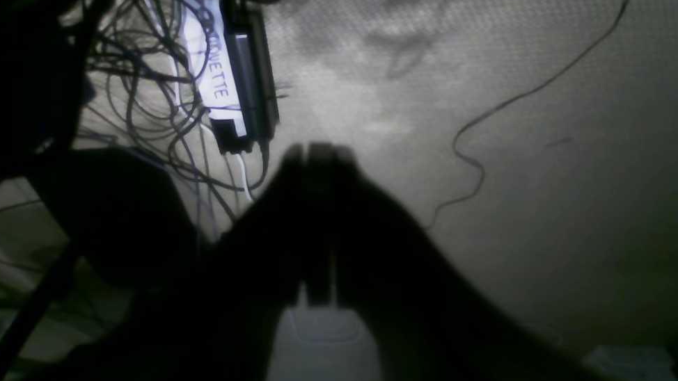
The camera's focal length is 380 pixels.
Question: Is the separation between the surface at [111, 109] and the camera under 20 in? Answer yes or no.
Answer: no

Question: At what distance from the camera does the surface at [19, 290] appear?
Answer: about 1013 mm

